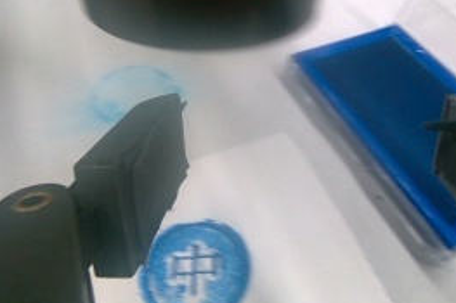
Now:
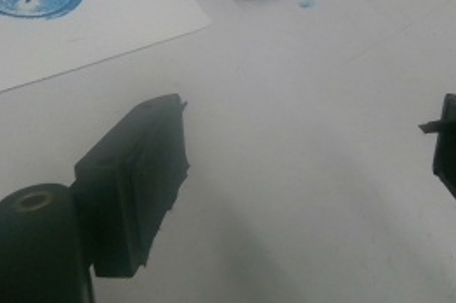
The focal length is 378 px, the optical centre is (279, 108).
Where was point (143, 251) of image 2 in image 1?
on the gripper
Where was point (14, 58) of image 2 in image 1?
out of view
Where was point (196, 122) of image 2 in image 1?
out of view
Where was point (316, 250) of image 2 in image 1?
out of view
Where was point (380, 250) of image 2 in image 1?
out of view
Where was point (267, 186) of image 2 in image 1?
out of view
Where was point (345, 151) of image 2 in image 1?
out of view
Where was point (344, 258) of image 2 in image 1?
out of view
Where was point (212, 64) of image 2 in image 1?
out of view
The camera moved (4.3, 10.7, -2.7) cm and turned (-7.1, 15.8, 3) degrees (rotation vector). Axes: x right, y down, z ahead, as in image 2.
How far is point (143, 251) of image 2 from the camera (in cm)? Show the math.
Match in image 1: it moves with the camera, so can't triangulate
Depth ≈ 7.5 cm
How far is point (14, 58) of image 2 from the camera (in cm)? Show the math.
Match in image 1: out of view, so can't triangulate
Depth ≈ 15.2 cm
